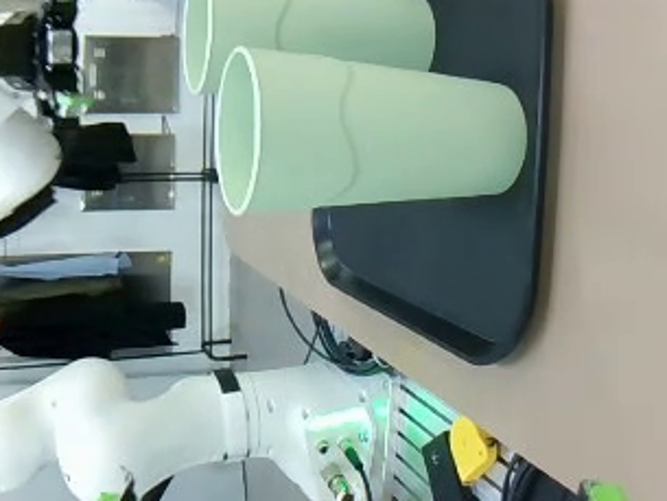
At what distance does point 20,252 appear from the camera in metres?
3.895

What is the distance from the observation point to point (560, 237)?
0.410 metres

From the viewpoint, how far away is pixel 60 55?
0.696 metres

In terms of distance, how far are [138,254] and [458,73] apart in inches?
148.42

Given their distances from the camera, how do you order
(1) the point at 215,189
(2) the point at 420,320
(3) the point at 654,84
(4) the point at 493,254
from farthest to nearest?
(1) the point at 215,189 → (2) the point at 420,320 → (4) the point at 493,254 → (3) the point at 654,84

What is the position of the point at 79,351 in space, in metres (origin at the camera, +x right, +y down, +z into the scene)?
(-1.314, 0.512, 3.941)

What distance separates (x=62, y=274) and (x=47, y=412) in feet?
10.538

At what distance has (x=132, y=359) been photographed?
4.117m

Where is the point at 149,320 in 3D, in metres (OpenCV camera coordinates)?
(-0.958, 0.360, 4.049)

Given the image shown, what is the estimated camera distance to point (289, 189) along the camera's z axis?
0.385 metres

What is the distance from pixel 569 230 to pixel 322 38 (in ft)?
0.654

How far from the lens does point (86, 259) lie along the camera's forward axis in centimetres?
396.0

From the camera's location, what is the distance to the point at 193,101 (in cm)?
414.3

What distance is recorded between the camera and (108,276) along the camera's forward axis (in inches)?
156.21

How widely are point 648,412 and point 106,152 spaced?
148.94 inches

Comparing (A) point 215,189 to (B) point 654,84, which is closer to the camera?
(B) point 654,84

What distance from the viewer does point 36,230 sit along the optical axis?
12.803 ft

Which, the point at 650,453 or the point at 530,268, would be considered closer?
the point at 650,453

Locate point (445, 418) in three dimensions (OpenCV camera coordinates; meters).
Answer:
(0.120, 0.180, 0.833)

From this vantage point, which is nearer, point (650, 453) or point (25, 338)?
point (650, 453)

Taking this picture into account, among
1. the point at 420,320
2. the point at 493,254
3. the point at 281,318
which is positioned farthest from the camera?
the point at 281,318

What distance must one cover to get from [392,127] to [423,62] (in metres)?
0.151

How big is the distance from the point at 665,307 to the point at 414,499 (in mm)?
612
